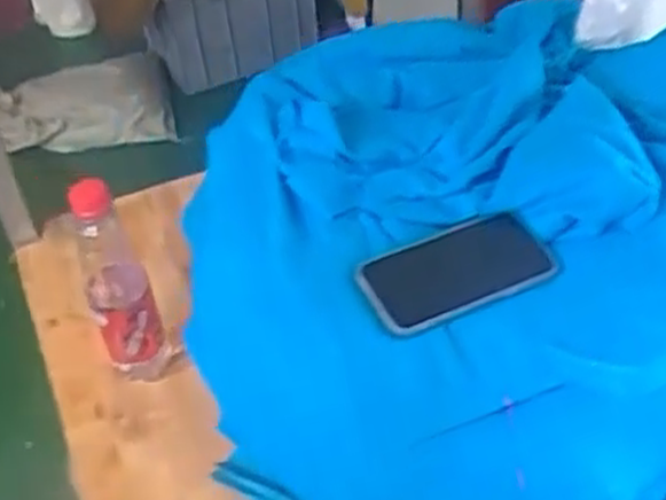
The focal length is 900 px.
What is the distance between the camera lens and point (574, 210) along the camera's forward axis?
2.311 ft

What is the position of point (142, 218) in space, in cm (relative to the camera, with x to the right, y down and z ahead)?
(-21.2, -3.5, 101.4)

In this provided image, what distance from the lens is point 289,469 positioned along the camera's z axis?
0.70 m

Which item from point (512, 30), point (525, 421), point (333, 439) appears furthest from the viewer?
point (512, 30)

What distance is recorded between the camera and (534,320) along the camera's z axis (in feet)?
2.10

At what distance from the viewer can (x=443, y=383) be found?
0.61 meters

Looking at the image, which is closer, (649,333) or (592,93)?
(649,333)

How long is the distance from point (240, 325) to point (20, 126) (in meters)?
1.99

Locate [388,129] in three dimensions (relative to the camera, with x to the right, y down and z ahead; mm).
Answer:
(49, -107, 797)

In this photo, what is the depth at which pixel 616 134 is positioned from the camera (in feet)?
2.49

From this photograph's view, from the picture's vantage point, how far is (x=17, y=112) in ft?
8.25

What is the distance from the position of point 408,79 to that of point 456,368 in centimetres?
34.9

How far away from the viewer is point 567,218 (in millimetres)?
704

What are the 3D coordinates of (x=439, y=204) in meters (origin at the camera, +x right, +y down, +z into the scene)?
(0.086, -0.037, 0.724)

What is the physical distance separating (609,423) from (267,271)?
0.965ft

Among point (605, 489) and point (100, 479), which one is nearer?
point (605, 489)

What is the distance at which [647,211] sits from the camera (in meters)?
0.69

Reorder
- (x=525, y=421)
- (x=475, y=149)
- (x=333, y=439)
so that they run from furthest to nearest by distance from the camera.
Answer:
(x=475, y=149), (x=333, y=439), (x=525, y=421)

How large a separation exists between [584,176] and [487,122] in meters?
0.10

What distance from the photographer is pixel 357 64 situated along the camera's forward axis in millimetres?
877

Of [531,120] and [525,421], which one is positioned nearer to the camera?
[525,421]

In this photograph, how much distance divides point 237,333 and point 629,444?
33.5 centimetres

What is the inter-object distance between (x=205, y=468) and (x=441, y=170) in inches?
12.88
